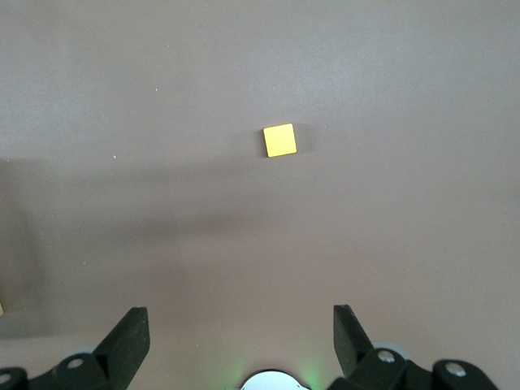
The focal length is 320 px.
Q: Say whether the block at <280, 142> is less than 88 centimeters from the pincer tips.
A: Yes.
